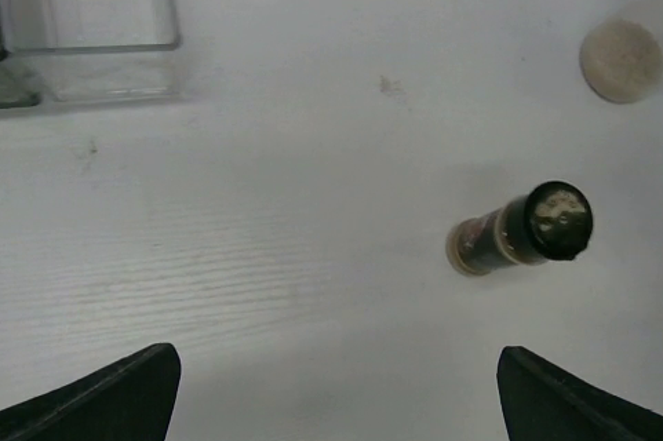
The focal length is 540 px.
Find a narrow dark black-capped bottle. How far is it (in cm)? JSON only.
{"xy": [543, 226], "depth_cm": 26.1}
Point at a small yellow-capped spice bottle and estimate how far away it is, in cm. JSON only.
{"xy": [647, 40], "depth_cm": 34.5}
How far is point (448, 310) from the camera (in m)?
0.362
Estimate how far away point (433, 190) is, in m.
0.366
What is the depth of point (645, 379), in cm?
39.4
